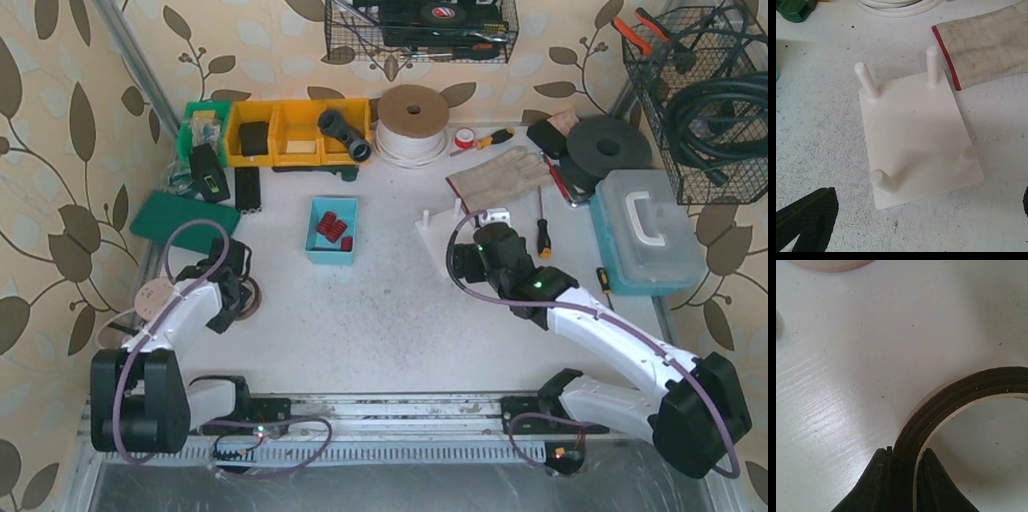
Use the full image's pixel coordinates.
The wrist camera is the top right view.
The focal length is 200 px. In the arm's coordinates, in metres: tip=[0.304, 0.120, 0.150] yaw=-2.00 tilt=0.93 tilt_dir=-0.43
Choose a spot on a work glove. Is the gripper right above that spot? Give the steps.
Work glove: at (1010, 36)
Going straight down, the gripper lands at: (929, 213)
Offset right in the picture ≈ 0.121 m
Offset up in the picture ≈ 0.239 m
Picture right, in the arm's axes = (cos(yaw), sin(yaw)) = (cos(-2.00), sin(-2.00)) = (-0.416, -0.909)
Picture up, in the arm's axes = (-sin(yaw), cos(yaw)) = (0.909, -0.416)
Move = offset right · picture right + offset up · picture up = 0.121 · (-0.416, -0.909) + 0.239 · (0.909, -0.416) = (0.167, -0.209) m
New position = tip + move = (0.304, 0.120) + (0.167, -0.209) = (0.471, -0.089) m
Length of the move = √(0.167² + (-0.209)²) = 0.268 m
Lined up (within 0.02 m)? 0.268 ≥ 0.02, so no
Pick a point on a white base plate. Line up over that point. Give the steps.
White base plate: at (915, 136)
Going straight down, the gripper lands at: (929, 213)
Offset right in the picture ≈ -0.016 m
Offset up in the picture ≈ 0.083 m
Picture right, in the arm's axes = (cos(yaw), sin(yaw)) = (cos(-2.00), sin(-2.00)) = (-0.416, -0.909)
Picture up, in the arm's axes = (-sin(yaw), cos(yaw)) = (0.909, -0.416)
Move = offset right · picture right + offset up · picture up = -0.016 · (-0.416, -0.909) + 0.083 · (0.909, -0.416) = (0.082, -0.020) m
New position = tip + move = (0.304, 0.120) + (0.082, -0.020) = (0.386, 0.100) m
Length of the move = √(0.082² + (-0.020)²) = 0.084 m
Already lined up (within 0.02 m)? 0.084 ≥ 0.02, so no
